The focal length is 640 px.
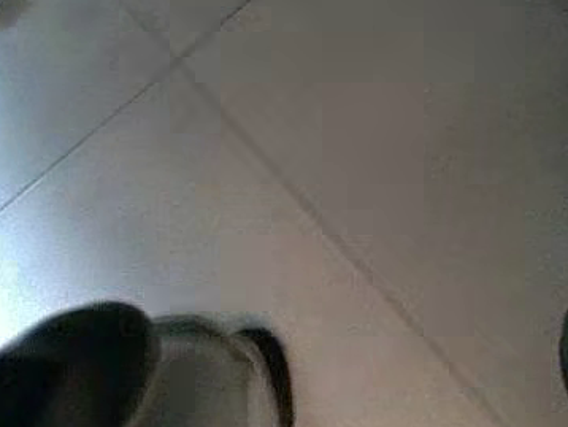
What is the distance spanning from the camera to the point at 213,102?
2.186 feet

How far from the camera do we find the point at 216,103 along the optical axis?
2.185ft

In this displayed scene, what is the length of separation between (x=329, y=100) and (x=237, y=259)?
188 millimetres

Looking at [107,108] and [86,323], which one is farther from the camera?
[107,108]

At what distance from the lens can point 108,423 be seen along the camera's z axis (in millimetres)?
82

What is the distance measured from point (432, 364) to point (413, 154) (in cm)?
21.3

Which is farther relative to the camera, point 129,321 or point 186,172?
point 186,172

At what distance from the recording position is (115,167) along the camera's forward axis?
66.2 cm

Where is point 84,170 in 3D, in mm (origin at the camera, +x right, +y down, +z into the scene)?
(-202, -42, 664)

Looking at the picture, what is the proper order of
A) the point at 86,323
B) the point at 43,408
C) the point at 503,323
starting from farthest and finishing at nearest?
the point at 503,323, the point at 86,323, the point at 43,408

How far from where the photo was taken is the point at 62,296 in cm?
64.8

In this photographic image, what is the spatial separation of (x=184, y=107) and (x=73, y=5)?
16.1 cm

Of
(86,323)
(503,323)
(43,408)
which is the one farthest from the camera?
(503,323)

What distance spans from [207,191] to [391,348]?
0.24m

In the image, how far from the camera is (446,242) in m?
0.63

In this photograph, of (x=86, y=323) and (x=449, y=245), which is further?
(x=449, y=245)

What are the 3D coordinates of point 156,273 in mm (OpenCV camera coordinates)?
(-128, 63, 644)

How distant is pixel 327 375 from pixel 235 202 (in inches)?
7.75

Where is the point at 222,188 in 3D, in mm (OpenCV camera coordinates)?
(-61, -23, 652)

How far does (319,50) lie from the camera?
66.9 centimetres

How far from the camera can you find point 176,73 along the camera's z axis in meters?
0.67

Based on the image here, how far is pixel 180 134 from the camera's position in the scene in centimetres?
66.3

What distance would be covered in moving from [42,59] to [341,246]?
1.205 ft
